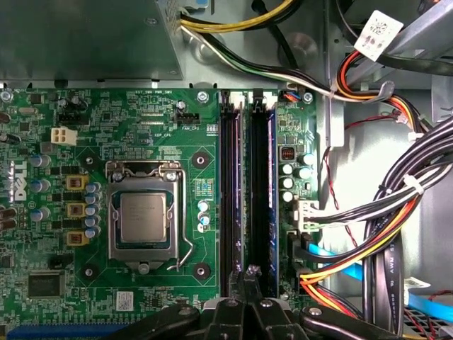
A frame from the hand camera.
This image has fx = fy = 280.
[request] I need the width of the processor.
[reply] 3.1 centimetres.
[request] Farther one, the power-supply box or the processor?
[reply] The processor.
[request] Depth estimate for the dark stick, please.
[reply] 18.6 centimetres.
